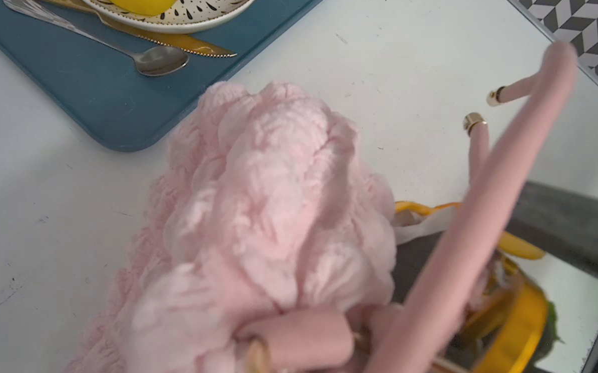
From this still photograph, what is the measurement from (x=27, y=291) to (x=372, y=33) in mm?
400

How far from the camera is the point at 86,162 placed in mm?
271

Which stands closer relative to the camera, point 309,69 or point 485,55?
point 309,69

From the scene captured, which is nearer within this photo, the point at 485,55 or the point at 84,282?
the point at 84,282

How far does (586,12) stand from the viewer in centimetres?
46.3

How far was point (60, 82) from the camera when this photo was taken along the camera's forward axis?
28.6cm

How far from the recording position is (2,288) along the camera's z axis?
0.752ft

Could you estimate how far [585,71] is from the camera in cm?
47.2

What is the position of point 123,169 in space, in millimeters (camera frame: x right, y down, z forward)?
(-148, -12, 276)

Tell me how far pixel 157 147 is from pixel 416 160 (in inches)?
9.88

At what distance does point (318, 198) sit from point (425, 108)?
341 mm

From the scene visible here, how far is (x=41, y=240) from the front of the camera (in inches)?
9.65

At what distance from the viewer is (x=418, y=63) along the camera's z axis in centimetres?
39.8

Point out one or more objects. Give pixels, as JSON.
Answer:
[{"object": "strap", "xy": [512, 188]}]

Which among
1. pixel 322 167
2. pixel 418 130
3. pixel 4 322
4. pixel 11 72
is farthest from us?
pixel 418 130

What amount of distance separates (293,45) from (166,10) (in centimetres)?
12.6

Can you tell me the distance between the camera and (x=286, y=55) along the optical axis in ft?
1.159

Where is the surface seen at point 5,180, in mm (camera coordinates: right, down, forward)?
(-231, -4, 253)
